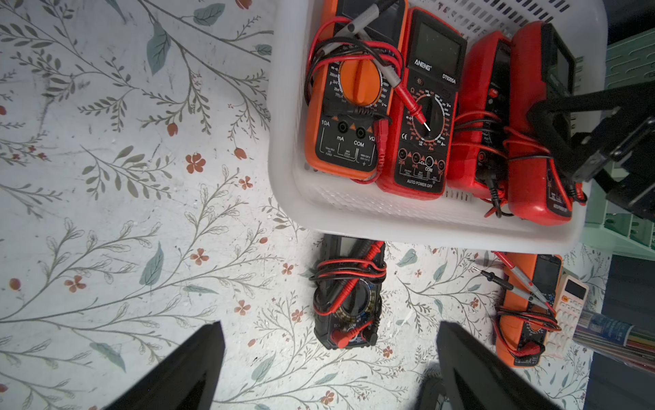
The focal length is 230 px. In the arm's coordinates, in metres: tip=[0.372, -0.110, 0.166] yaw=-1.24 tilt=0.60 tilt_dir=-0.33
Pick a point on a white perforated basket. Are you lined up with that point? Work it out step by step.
White perforated basket: at (333, 205)
Where the gripper would land if lowered straight down: (270, 257)
Gap right in the image ~ 0.025 m
Gap up in the image ~ 0.049 m
Image right, in the arm's axes = (cos(yaw), sin(yaw)) = (cos(-1.24), sin(-1.24)) = (0.325, -0.946)
Image up, in the arm's axes = (-sin(yaw), cos(yaw)) = (0.946, 0.325)
Move = gap right * image right + gap up * image up = 0.025 * (0.325, -0.946) + 0.049 * (0.946, 0.325) = (0.054, -0.008) m
Goal = tip + move = (0.372, -0.110) + (0.054, -0.008) = (0.426, -0.118) m
Distance to move = sqrt(0.054**2 + (-0.008)**2) = 0.055 m
Lined up (within 0.02 m)? 0.055 >= 0.02, so no
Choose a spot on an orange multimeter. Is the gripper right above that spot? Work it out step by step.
Orange multimeter: at (542, 267)
Where the gripper would land if lowered straight down: (270, 257)
Gap right in the image ~ 0.395 m
Gap up in the image ~ -0.042 m
Image right, in the arm's axes = (cos(yaw), sin(yaw)) = (cos(-1.24), sin(-1.24)) = (0.325, -0.946)
Image up, in the arm's axes = (-sin(yaw), cos(yaw)) = (0.946, 0.325)
Move = gap right * image right + gap up * image up = 0.395 * (0.325, -0.946) + (-0.042) * (0.946, 0.325) = (0.089, -0.387) m
Goal = tip + move = (0.372, -0.110) + (0.089, -0.387) = (0.461, -0.497) m
Distance to move = sqrt(0.089**2 + (-0.387)**2) = 0.397 m
Lined up (within 0.02 m)? 0.397 >= 0.02, so no
